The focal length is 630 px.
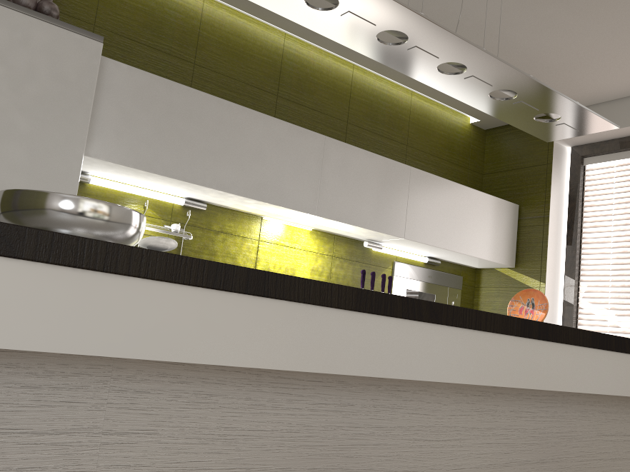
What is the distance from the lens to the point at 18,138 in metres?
2.28

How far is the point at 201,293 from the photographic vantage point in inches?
47.1

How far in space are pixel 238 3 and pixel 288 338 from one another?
2449 millimetres

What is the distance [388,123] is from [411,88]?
0.27m

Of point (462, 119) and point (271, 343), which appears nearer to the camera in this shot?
point (271, 343)

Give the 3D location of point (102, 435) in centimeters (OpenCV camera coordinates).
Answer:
(-43, 40, 127)

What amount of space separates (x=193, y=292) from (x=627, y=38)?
2.91 m

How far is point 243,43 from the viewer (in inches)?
136

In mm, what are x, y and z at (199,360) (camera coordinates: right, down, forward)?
(-217, 235, 1187)

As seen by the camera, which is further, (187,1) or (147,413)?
(187,1)

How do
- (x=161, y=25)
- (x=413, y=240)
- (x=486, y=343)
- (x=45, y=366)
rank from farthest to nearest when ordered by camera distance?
(x=413, y=240) > (x=161, y=25) > (x=486, y=343) > (x=45, y=366)

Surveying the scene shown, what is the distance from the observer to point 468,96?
243cm

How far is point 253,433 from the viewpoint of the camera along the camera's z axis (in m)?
1.48

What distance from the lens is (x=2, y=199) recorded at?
1268 millimetres

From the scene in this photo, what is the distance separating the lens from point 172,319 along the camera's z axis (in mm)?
1158

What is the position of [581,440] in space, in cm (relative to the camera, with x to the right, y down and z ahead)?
(97, 75, 233)

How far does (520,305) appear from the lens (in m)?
2.70

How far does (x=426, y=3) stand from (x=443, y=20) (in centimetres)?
18

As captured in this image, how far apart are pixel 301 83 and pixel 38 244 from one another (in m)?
2.83

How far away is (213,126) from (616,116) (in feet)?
8.31

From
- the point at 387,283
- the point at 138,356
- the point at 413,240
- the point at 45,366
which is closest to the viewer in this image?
the point at 138,356

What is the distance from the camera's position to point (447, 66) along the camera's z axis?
3726 millimetres

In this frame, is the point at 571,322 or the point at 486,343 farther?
the point at 571,322
